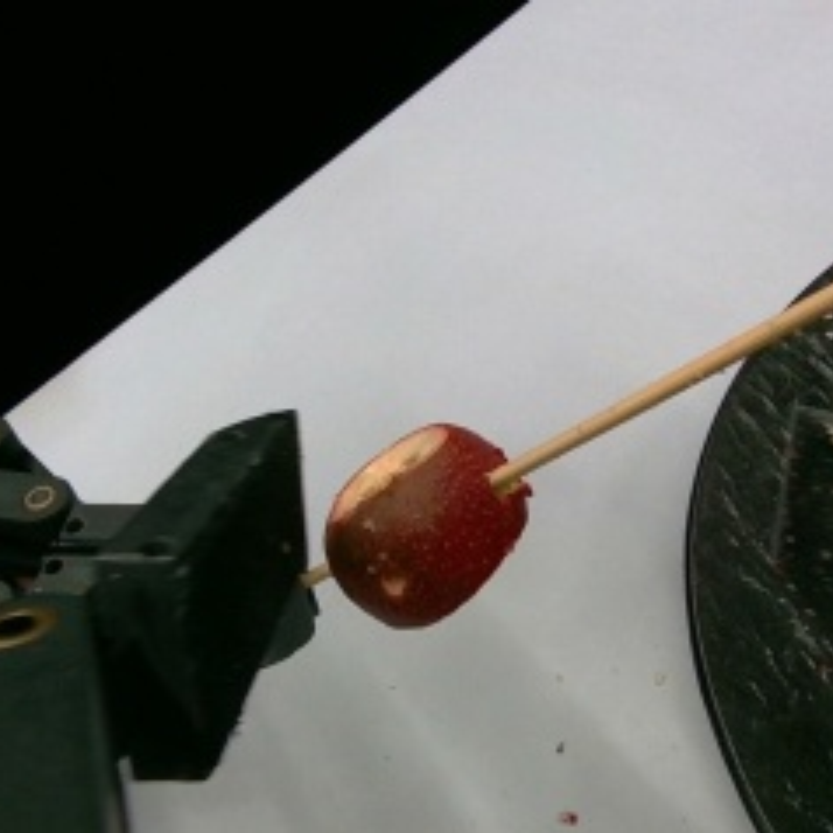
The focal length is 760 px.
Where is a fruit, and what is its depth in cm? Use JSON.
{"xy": [425, 530], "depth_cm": 9.9}
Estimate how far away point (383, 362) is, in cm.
28.8
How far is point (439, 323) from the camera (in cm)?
28.8
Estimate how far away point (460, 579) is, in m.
0.101
